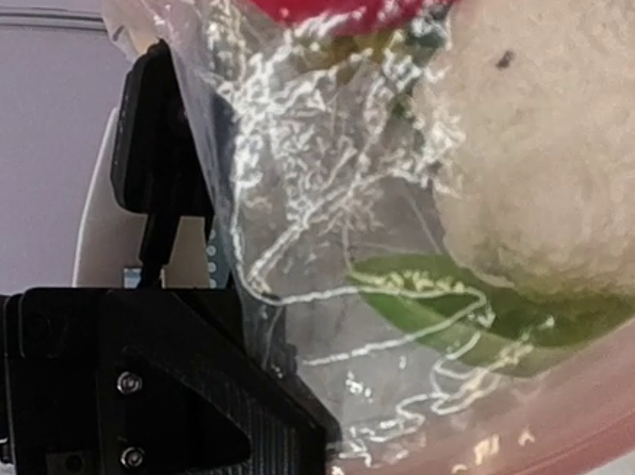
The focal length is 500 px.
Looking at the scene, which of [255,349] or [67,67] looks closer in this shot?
[255,349]

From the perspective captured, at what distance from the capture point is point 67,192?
766mm

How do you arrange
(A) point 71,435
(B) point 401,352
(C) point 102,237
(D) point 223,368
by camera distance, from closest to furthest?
1. (B) point 401,352
2. (D) point 223,368
3. (A) point 71,435
4. (C) point 102,237

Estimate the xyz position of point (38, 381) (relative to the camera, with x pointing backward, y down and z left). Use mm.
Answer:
(-127, 41, 82)

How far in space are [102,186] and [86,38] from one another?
2.745 ft

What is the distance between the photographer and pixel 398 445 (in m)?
0.076

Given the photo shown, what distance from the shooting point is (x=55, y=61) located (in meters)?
0.787

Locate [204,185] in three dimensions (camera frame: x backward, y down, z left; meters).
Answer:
(-0.156, -0.017, 0.036)

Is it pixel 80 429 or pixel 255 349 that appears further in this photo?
pixel 80 429

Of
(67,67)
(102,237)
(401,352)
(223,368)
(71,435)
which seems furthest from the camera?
(67,67)

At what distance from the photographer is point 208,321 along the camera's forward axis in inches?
5.04

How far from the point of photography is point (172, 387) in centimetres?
12.7

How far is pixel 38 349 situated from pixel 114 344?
2.3cm

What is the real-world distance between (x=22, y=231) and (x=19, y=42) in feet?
1.168

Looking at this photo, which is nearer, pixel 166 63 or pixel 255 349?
pixel 255 349

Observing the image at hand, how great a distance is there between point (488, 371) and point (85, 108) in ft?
2.912

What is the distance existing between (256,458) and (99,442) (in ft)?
0.243

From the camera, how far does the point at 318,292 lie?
88 mm

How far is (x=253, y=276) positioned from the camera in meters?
0.099

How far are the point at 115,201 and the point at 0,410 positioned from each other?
115mm

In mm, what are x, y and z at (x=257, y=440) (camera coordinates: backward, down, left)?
(-92, 40, 11)

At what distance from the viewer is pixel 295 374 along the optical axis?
0.094 meters

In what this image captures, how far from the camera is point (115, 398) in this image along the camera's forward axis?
12.3 centimetres
